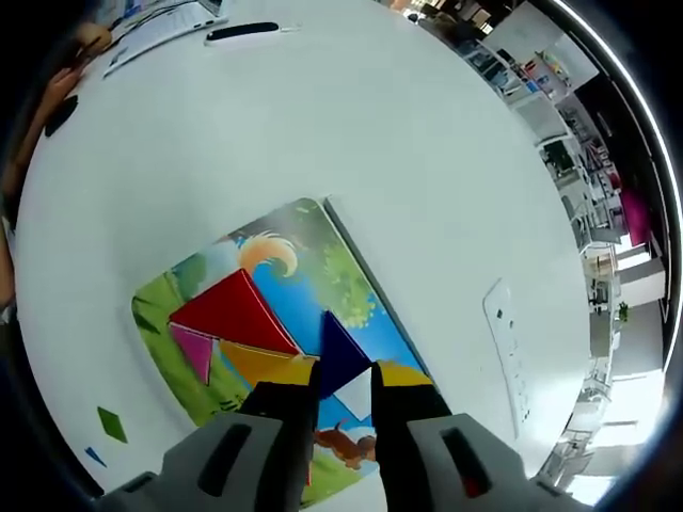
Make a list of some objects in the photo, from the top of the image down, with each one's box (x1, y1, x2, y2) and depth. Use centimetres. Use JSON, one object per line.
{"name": "colorful picture board", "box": [131, 198, 423, 508], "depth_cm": 13.7}
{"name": "red triangle piece", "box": [170, 269, 300, 355], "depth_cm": 11.8}
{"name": "white power strip", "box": [483, 279, 530, 438], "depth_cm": 21.5}
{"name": "pink puzzle piece", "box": [169, 323, 213, 385], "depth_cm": 10.5}

